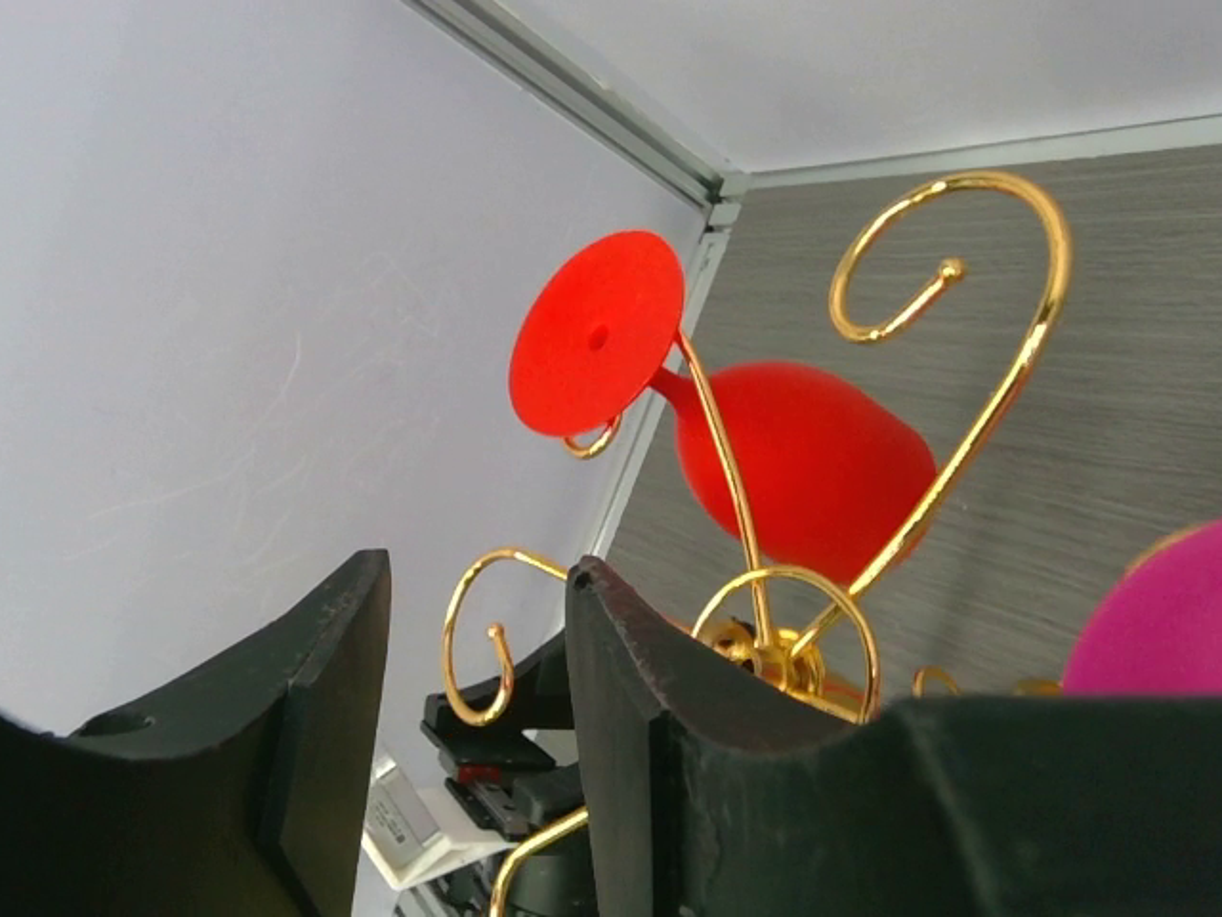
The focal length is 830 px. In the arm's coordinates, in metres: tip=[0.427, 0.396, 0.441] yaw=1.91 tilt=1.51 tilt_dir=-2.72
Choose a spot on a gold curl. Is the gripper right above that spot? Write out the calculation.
Gold curl: at (478, 717)
Spot straight below the gripper: (1198, 835)
Offset right in the image ≈ -0.205 m
Offset up in the image ≈ 0.055 m
Image right, in the arm's axes = (cos(yaw), sin(yaw)) = (cos(1.91), sin(1.91)) = (-0.333, 0.943)
Image up, in the arm's axes = (-sin(yaw), cos(yaw)) = (-0.943, -0.333)
Move = offset right · image right + offset up · image up = -0.205 · (-0.333, 0.943) + 0.055 · (-0.943, -0.333) = (0.016, -0.212) m
Target = tip + move = (0.427, 0.396) + (0.016, -0.212) = (0.443, 0.184) m
Length of the move = √(0.016² + (-0.212)²) = 0.213 m
Lined up (within 0.02 m)? 0.213 ≥ 0.02, so no
